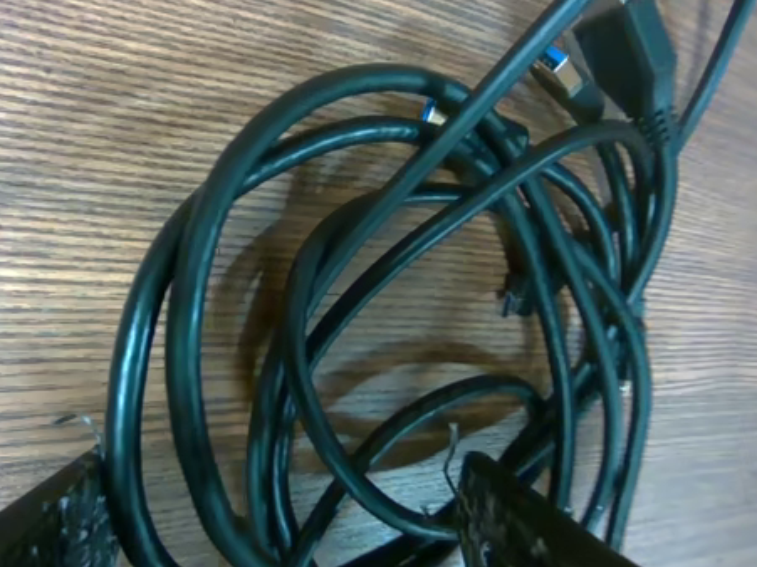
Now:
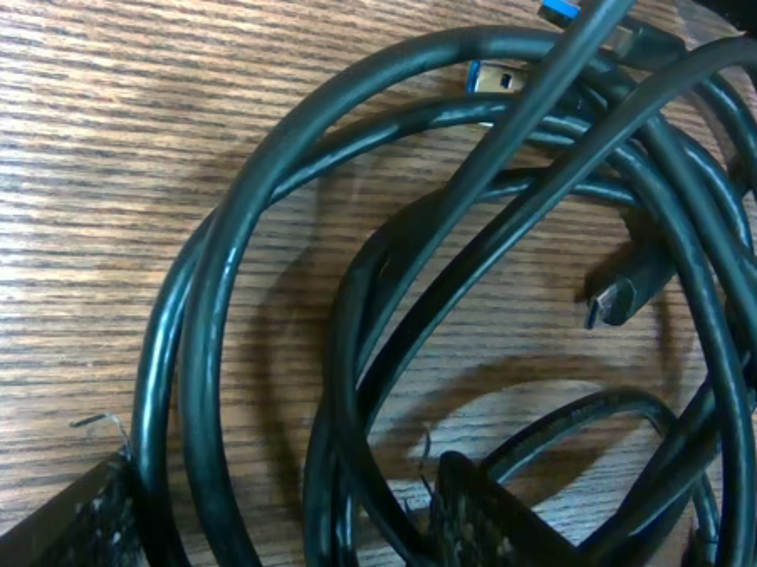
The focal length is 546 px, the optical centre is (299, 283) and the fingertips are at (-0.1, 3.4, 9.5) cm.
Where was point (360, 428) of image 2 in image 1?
[308, 379]
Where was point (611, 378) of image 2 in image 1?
[493, 363]
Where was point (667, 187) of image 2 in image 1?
[533, 230]
